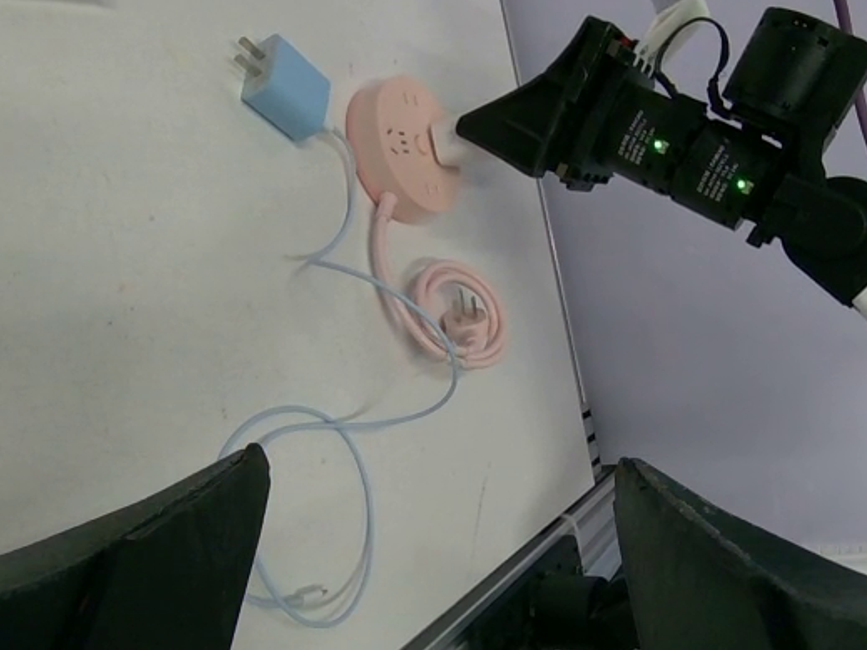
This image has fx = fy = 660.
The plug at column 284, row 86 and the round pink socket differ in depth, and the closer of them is the plug.
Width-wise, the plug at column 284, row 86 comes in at 2.3 in.
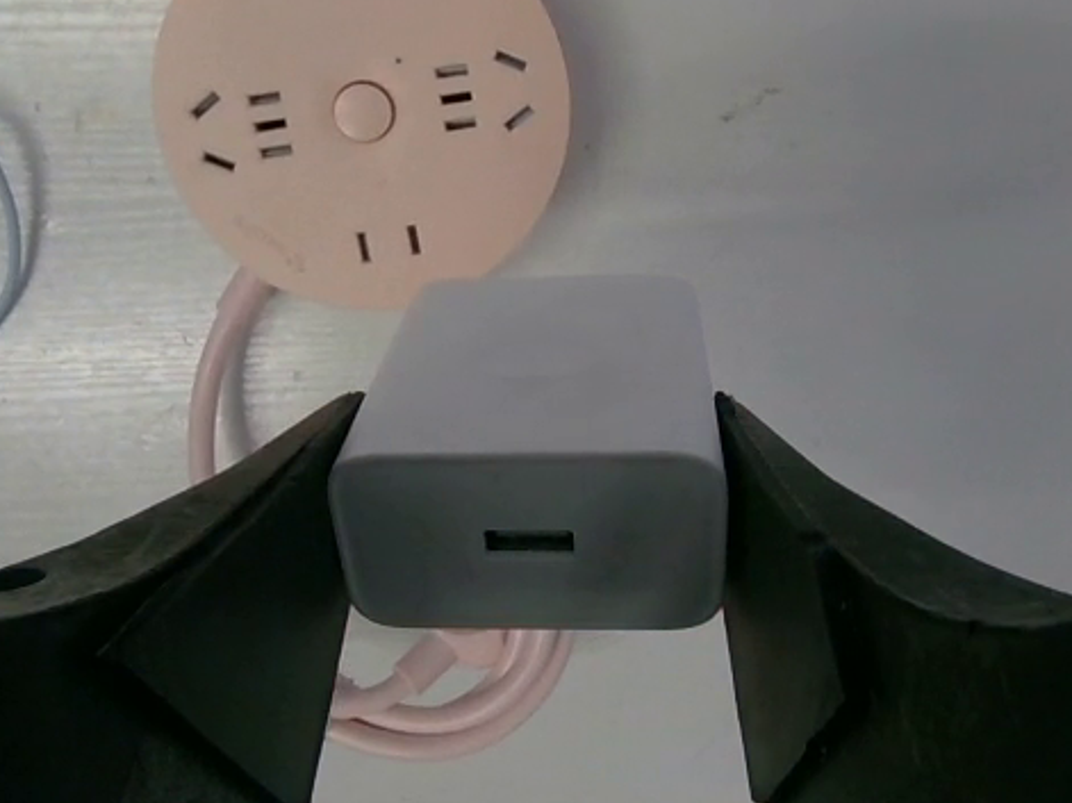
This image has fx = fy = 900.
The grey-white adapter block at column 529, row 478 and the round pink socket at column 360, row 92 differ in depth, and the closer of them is the grey-white adapter block.
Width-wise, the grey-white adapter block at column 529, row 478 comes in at 1.9 in.
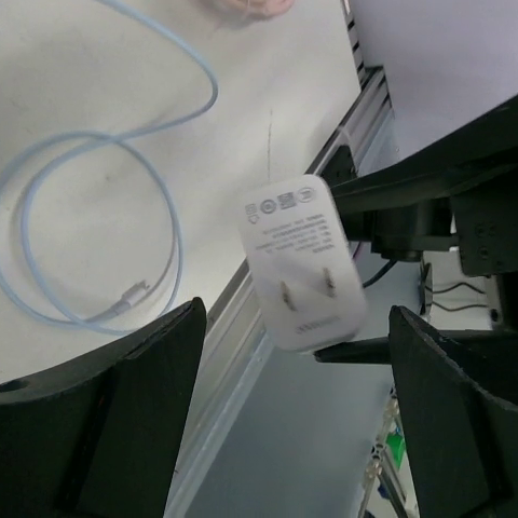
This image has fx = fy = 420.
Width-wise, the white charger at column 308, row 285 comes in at 1.2 in.
